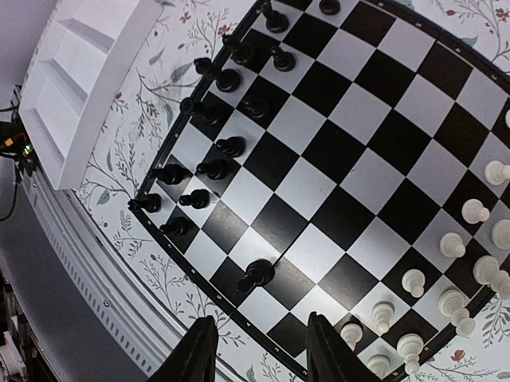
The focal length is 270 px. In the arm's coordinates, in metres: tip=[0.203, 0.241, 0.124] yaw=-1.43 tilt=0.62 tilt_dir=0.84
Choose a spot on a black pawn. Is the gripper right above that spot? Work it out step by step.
Black pawn: at (215, 169)
Going straight down, the gripper lands at: (316, 266)
Gap right in the picture: about -0.073 m
Gap up in the picture: about 0.070 m
Picture right, in the arm's axes = (cos(yaw), sin(yaw)) = (cos(-1.43), sin(-1.43)) = (0.140, -0.990)
Picture up, in the arm's axes = (-sin(yaw), cos(yaw)) = (0.990, 0.140)
Move = gap right * picture right + gap up * picture up = -0.073 * (0.140, -0.990) + 0.070 * (0.990, 0.140) = (0.059, 0.082) m
Goal = tip + move = (0.203, 0.241) + (0.059, 0.082) = (0.262, 0.323) m
Length of the move = sqrt(0.059^2 + 0.082^2) = 0.101 m
Lined up (within 0.02 m)? 0.101 >= 0.02, so no
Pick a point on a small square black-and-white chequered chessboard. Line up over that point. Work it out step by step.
Small square black-and-white chequered chessboard: at (378, 138)
Going straight down, the gripper lands at: (316, 266)
Gap right in the picture: about 0.044 m
Gap up in the picture: about 0.085 m
Picture right, in the arm's axes = (cos(yaw), sin(yaw)) = (cos(-1.43), sin(-1.43)) = (0.140, -0.990)
Picture up, in the arm's axes = (-sin(yaw), cos(yaw)) = (0.990, 0.140)
Move = gap right * picture right + gap up * picture up = 0.044 * (0.140, -0.990) + 0.085 * (0.990, 0.140) = (0.090, -0.032) m
Goal = tip + move = (0.203, 0.241) + (0.090, -0.032) = (0.293, 0.209) m
Length of the move = sqrt(0.090^2 + (-0.032)^2) = 0.096 m
Already lined up (within 0.02 m)? 0.096 >= 0.02, so no
